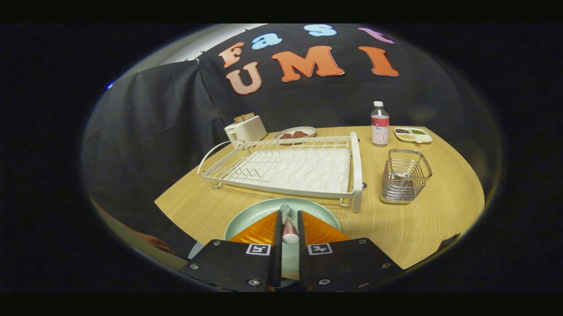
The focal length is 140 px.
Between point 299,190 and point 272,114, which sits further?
point 272,114

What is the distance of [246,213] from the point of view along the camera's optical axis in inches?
10.43

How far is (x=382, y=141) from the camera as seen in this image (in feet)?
1.263

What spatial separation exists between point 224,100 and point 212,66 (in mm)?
373

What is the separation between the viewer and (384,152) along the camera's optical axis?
1.220ft

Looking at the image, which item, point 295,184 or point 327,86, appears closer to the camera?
point 295,184

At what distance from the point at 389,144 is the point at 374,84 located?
0.382 m

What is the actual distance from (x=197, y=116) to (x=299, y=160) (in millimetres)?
949

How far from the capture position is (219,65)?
2.388 ft

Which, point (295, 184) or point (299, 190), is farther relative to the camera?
point (295, 184)

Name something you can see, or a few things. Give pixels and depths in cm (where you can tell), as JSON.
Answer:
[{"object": "small divided dish", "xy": [412, 134]}, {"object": "bottle", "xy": [379, 123], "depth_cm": 35.5}, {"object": "pale green plate", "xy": [249, 216], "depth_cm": 26.5}, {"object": "wire basket", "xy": [404, 175]}, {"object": "white dish rack", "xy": [357, 171], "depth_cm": 18.5}, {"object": "spoon", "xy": [290, 231], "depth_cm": 10.5}]

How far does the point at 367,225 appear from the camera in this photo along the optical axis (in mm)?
199

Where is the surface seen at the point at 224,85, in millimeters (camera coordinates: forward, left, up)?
(833, 451, 657)

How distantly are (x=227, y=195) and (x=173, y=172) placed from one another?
2.562 ft

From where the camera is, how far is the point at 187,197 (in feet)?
1.390

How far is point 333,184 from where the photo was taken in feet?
1.010

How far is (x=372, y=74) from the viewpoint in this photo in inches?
18.43

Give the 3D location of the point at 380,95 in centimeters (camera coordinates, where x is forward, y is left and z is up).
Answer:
(51.7, -46.1, 38.2)
